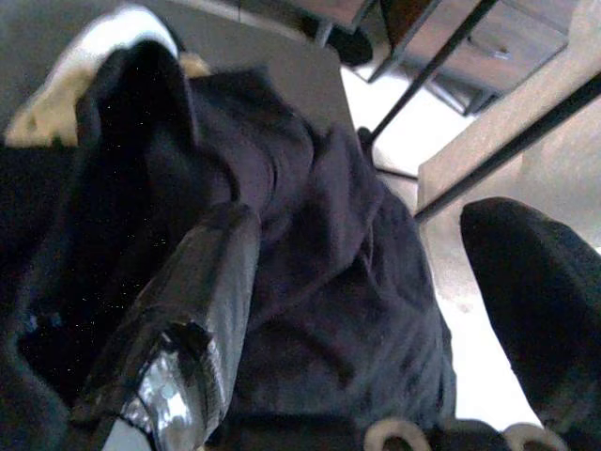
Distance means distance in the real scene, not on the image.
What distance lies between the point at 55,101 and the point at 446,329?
0.31 meters

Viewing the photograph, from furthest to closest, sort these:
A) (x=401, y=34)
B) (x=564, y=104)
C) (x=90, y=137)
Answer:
(x=401, y=34), (x=564, y=104), (x=90, y=137)

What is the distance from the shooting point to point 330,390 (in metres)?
0.19

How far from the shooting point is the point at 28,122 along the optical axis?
182mm

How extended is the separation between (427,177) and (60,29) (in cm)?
71.5

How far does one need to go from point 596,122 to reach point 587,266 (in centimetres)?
61.4

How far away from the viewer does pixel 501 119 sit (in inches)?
27.23

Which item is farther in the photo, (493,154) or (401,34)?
(401,34)

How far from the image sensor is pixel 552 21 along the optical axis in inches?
36.06

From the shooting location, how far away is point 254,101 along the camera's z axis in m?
0.21

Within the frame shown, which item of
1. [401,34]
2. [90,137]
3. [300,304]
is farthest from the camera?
[401,34]

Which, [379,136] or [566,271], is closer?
[566,271]

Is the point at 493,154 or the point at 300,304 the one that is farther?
the point at 493,154

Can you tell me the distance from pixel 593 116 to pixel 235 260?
65.6cm

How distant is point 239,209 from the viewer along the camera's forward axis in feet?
0.29

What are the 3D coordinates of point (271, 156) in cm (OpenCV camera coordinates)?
(-1.3, -3.0, 17.7)

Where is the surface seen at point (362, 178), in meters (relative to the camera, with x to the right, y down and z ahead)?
(0.037, -0.026, 0.229)

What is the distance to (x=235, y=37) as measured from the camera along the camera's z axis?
382mm

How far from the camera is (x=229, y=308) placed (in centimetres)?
6.9

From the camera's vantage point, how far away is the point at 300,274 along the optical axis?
173mm

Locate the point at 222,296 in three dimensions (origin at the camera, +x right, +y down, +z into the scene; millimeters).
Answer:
(-14, 13, 66)

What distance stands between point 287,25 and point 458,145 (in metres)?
0.56
